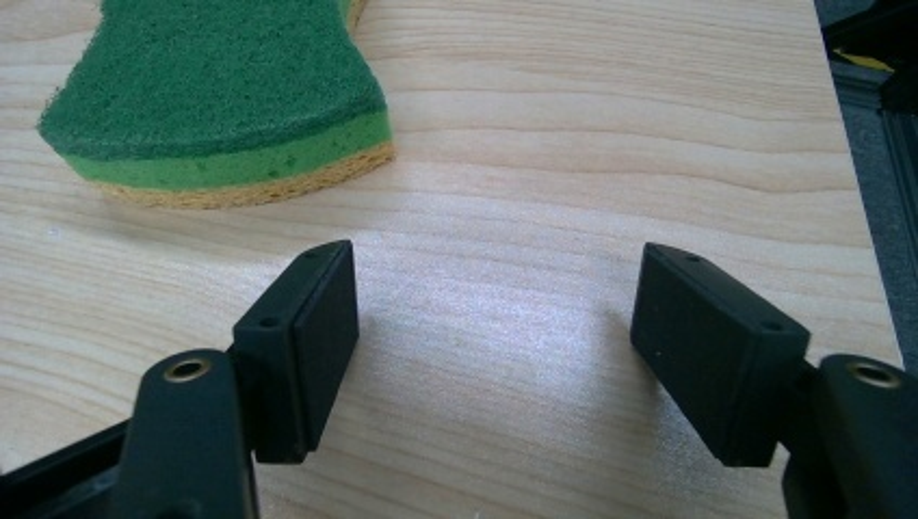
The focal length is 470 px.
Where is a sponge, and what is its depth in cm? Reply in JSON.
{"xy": [215, 111], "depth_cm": 10.3}
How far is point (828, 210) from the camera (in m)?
0.125
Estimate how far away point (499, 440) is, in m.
0.098
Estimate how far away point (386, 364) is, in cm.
10.5
